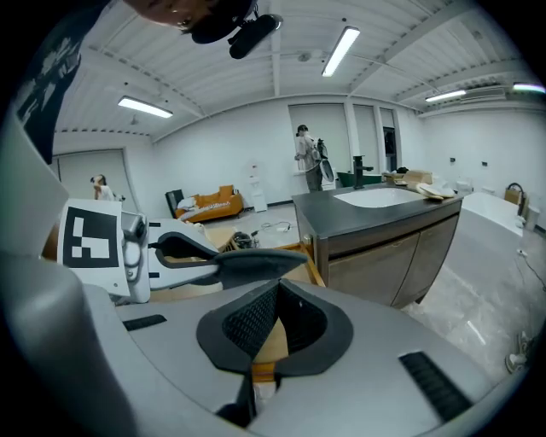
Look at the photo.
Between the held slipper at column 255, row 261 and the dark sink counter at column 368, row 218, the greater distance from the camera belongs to the dark sink counter.
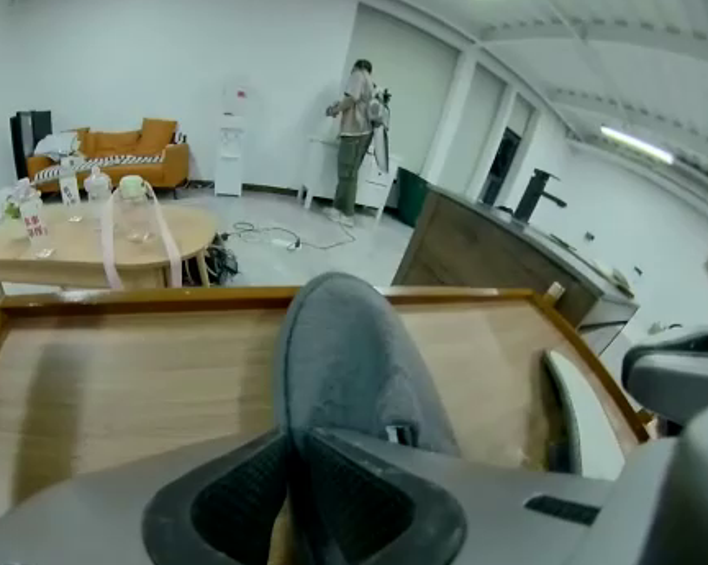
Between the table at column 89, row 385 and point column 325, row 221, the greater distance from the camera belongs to point column 325, row 221.
